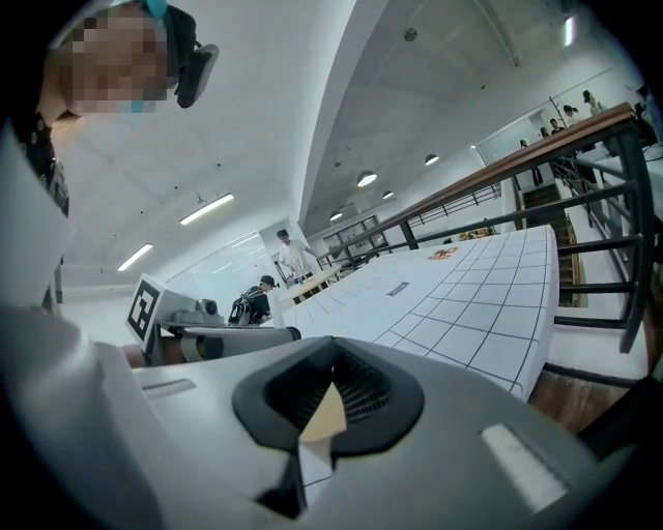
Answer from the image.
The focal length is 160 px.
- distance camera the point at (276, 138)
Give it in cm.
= 245.0
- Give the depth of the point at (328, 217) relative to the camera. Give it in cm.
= 542.2
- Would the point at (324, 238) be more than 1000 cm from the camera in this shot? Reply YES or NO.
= NO
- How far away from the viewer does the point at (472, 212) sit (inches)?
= 160.5
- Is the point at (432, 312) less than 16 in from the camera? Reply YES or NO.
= YES
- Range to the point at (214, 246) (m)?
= 3.465
